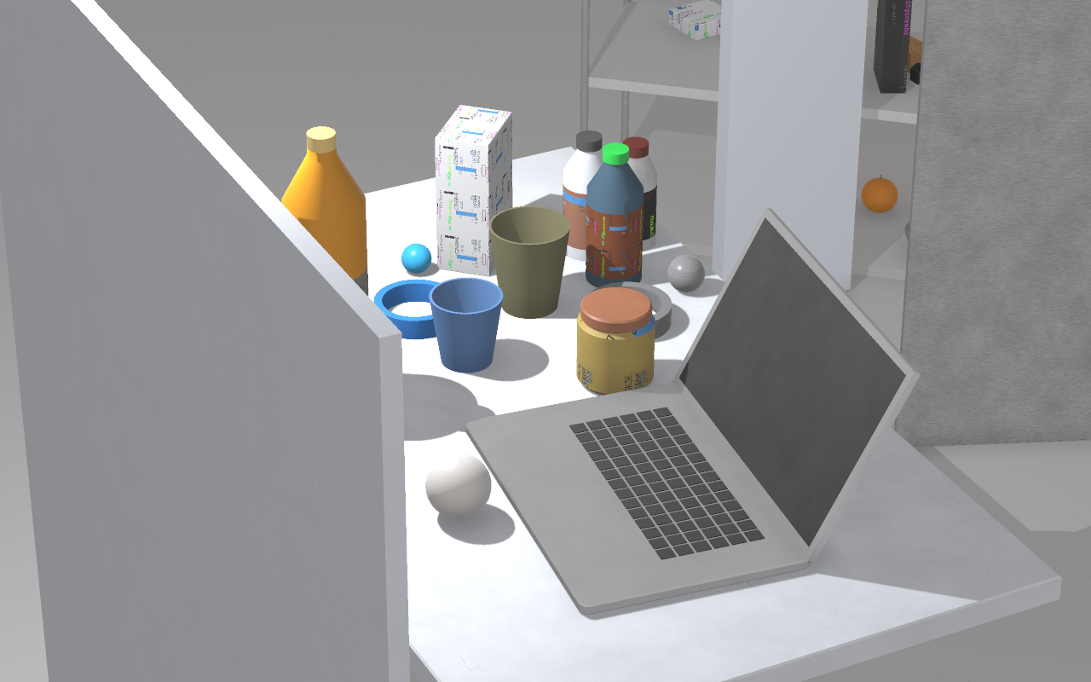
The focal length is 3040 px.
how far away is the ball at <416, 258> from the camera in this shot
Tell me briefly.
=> Depth: 11.5 ft.
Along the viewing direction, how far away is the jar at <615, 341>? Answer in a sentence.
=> That's 10.7 ft.
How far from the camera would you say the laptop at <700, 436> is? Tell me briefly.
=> Estimated at 10.5 ft.
